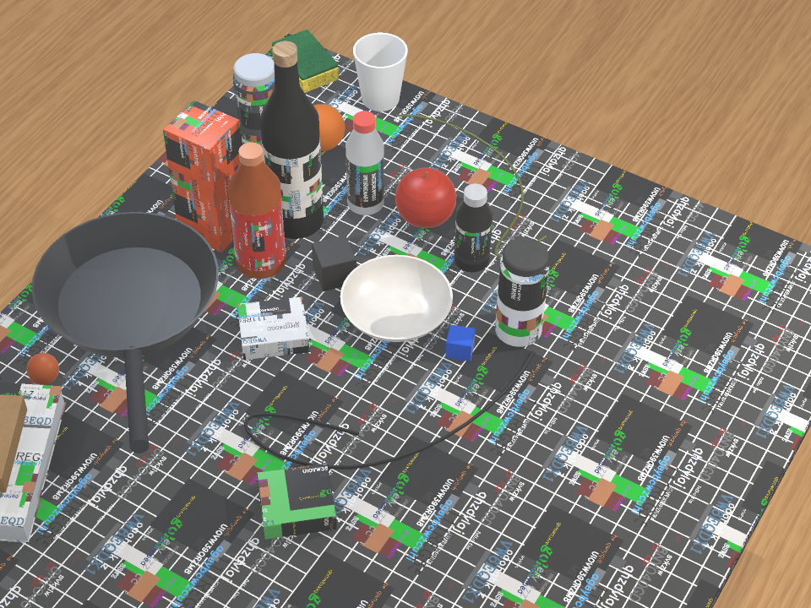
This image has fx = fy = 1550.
Operator: Looking at this photo, what's the depth of the cup located at (380, 69)?
Robot: Depth: 220 cm.
Operator: Checking: how far is the point at (158, 40) from my camera right now?
Robot: Looks like 367 cm.
Operator: Is the gap between the camera and the pan located at (126, 292) smaller than 500 cm? Yes or no?
Robot: Yes.
